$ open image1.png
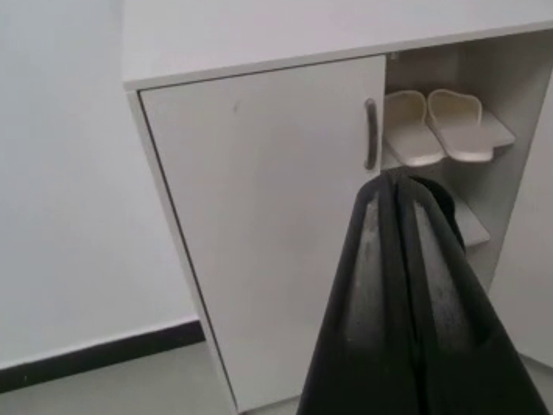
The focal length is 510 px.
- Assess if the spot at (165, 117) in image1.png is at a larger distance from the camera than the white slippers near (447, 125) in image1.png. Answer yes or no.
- no
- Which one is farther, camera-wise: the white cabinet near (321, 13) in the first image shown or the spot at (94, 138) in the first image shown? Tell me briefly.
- That's the spot at (94, 138) in the first image shown.
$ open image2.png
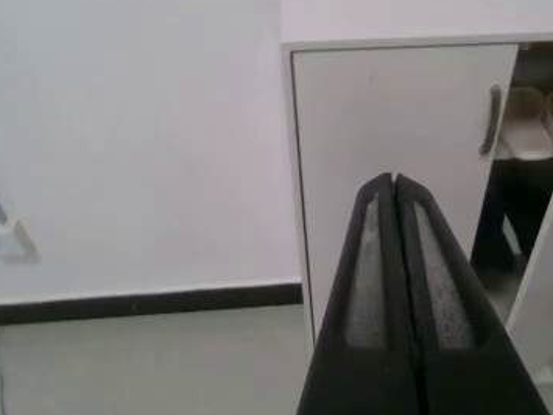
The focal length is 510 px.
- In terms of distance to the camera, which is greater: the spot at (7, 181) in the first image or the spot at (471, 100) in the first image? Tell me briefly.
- Probably the spot at (7, 181) in the first image.
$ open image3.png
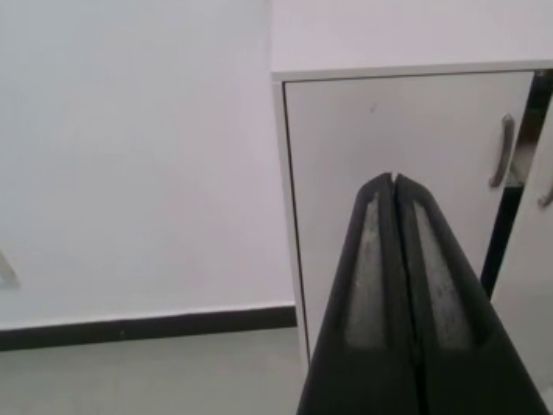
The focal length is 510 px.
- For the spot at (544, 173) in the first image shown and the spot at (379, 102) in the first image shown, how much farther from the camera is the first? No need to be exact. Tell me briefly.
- It's 121 mm farther away.
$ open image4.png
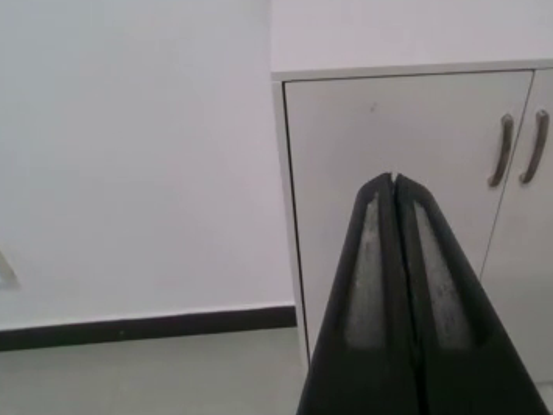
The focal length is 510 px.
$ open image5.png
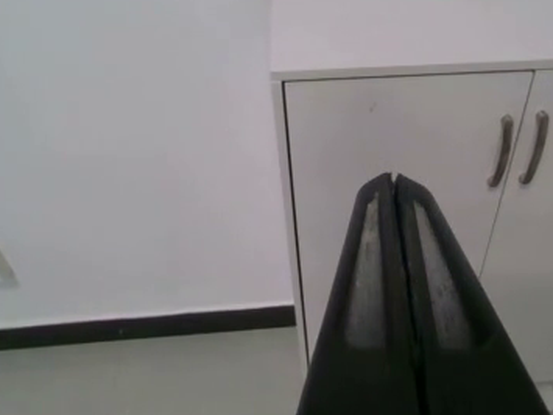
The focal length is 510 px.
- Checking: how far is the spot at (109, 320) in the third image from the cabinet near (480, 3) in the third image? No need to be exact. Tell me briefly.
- approx 959 mm
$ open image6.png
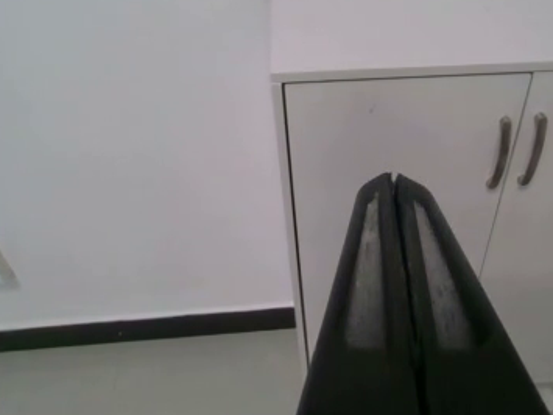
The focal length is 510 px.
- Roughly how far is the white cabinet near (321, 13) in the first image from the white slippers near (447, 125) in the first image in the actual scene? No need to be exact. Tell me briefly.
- The distance is about 275 mm.
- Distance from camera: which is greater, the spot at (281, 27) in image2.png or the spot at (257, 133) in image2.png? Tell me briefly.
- The spot at (257, 133) in image2.png, I'd say.
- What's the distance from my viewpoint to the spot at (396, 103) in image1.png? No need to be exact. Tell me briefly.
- I'd estimate 752 mm.
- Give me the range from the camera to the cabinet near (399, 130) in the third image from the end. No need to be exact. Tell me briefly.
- About 508 mm.
